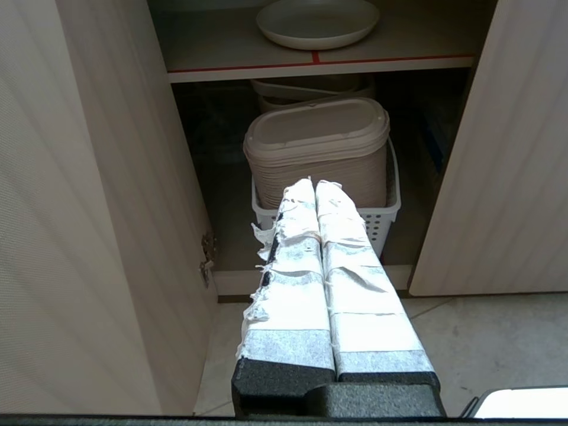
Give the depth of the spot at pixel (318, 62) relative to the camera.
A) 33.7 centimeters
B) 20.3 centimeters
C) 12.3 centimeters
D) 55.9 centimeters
D)
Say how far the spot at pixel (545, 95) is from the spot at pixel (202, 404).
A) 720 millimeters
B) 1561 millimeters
A)
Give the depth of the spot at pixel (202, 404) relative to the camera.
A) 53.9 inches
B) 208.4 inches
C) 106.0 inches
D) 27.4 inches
D)
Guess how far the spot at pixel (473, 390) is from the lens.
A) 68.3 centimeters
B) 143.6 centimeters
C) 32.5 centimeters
A)
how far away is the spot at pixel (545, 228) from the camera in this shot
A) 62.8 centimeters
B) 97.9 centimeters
A)
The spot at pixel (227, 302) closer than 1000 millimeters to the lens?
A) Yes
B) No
A)
